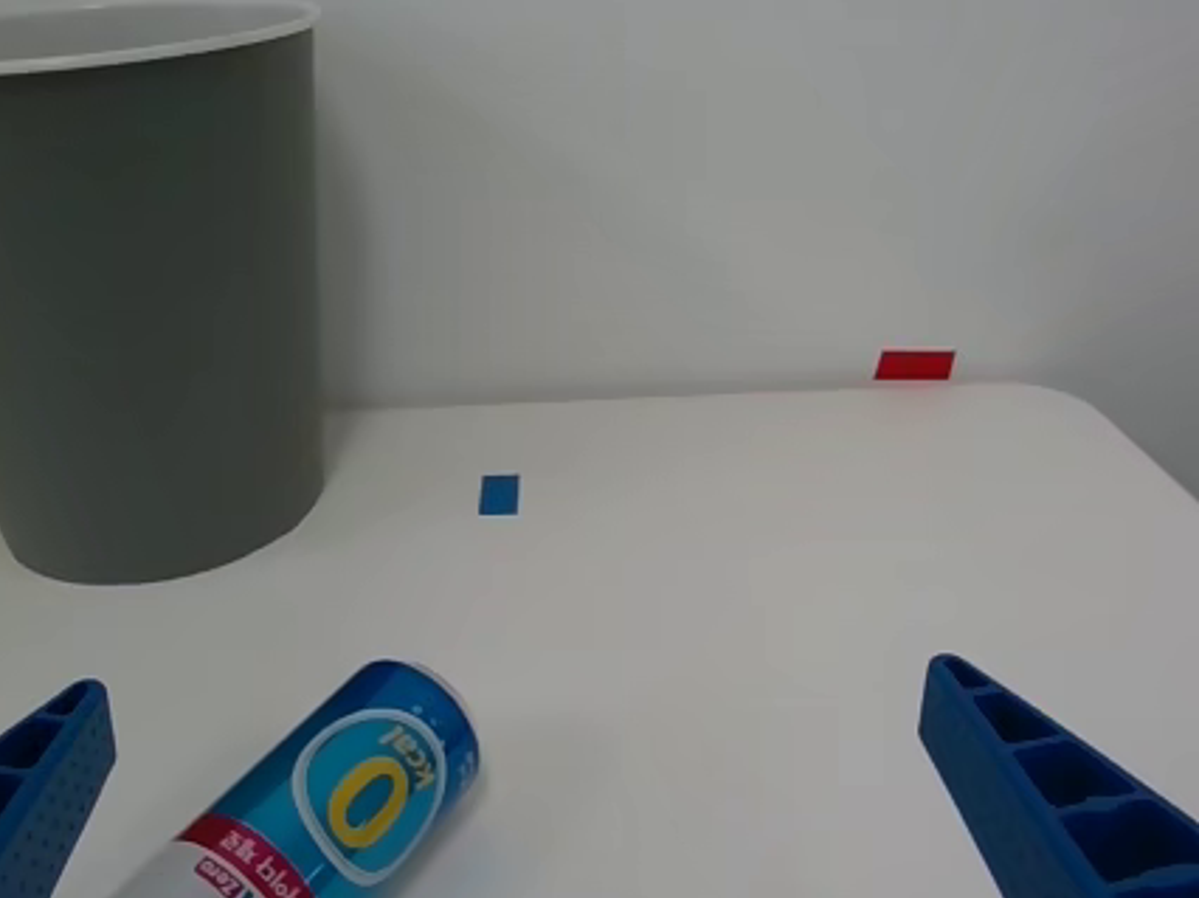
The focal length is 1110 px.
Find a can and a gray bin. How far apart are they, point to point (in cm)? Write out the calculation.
Can: pixel (271, 893), depth ~ 28.6 cm
Gray bin: pixel (113, 294), depth ~ 42.6 cm
Offset across the image ~ 19.1 cm
Depth offset = 42.6 - 28.6 = 14.0 cm
Total distance = sqrt(offset across the image**2 + depth offset**2) = sqrt(19.1**2 + 14.0**2) = 23.7 cm
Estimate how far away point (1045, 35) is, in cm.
56.8
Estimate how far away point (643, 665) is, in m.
0.431
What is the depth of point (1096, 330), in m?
0.639
